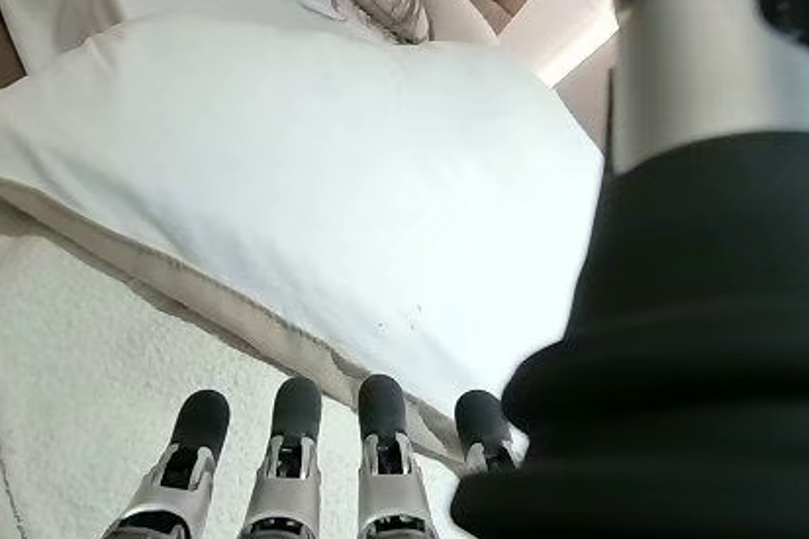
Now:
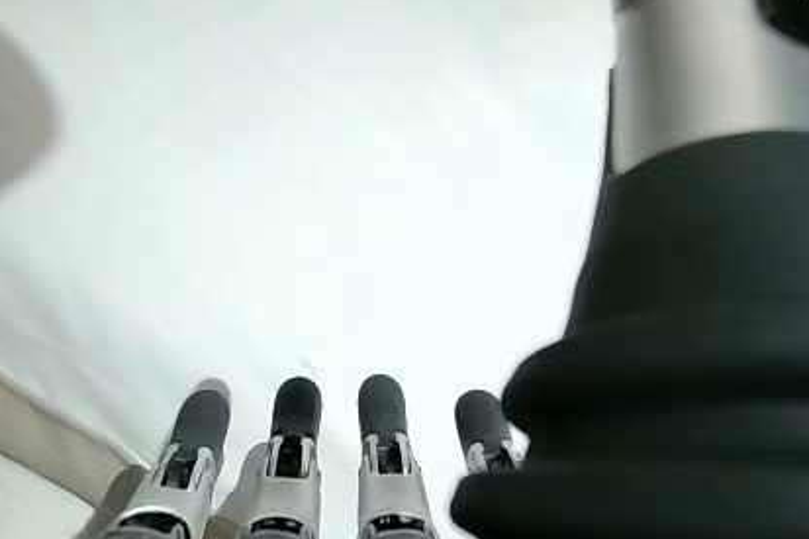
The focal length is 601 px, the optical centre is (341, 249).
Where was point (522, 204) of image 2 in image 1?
[502, 242]
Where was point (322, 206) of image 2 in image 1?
[398, 235]
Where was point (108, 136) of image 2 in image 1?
[288, 189]
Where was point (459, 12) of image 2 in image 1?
[447, 111]
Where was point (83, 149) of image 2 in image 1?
[278, 196]
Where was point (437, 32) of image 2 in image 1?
[437, 125]
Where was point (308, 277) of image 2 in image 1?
[399, 273]
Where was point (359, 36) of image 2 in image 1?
[395, 129]
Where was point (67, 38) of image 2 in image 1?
[254, 130]
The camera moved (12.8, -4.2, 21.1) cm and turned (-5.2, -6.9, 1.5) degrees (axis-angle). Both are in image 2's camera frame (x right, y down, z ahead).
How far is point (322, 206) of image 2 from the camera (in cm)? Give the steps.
In image 1: (398, 235)
Lens distortion: small
Without the rotation = (398, 235) rotated by (5.2, 6.9, -1.5) degrees = (472, 177)
Parallax in x = 472 - 322 = 150 px
Pixels from centre = 472 - 341 = 131 px
Depth = (focal length × move right - pixels from centre × move ahead) / parallax = (601 × 12.8 - 131 × 21.1) / 150 = (7692.8 - 2764.1) / 150 = 4928.7 / 150 = 32.9 cm
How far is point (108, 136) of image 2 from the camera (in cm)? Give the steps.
In image 1: (288, 189)
Lens distortion: small
Without the rotation = (288, 189) rotated by (5.2, 6.9, -1.5) degrees = (358, 134)
Parallax in x = 358 - 108 = 250 px
Pixels from centre = 358 - 341 = 17 px
Depth = (focal length × move right - pixels from centre × move ahead) / parallax = (601 × 12.8 - 17 × 21.1) / 250 = (7692.8 - 358.7) / 250 = 7334.1 / 250 = 29.3 cm
